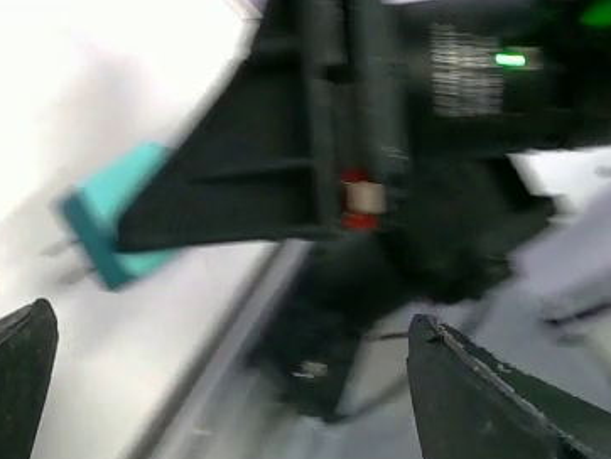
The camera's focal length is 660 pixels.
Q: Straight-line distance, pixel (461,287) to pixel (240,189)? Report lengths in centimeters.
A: About 18.4 centimeters.
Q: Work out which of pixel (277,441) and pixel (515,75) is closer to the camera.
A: Pixel (515,75).
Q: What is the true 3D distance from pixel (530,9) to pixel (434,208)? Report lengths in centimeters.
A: About 15.0 centimeters.
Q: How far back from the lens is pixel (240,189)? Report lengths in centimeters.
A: About 22.7 centimeters.
